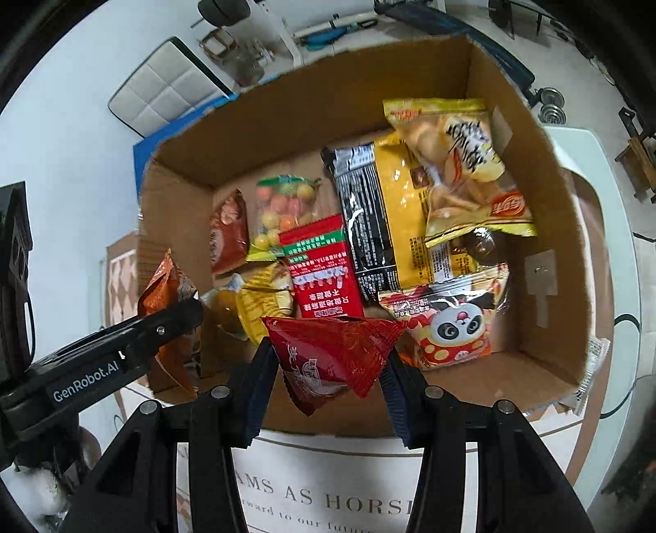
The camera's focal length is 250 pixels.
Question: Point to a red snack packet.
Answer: column 331, row 356

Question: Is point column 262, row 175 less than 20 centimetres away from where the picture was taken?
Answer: no

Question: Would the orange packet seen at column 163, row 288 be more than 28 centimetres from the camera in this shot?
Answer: no

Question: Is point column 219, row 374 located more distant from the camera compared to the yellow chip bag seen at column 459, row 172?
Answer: yes

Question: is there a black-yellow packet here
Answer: yes

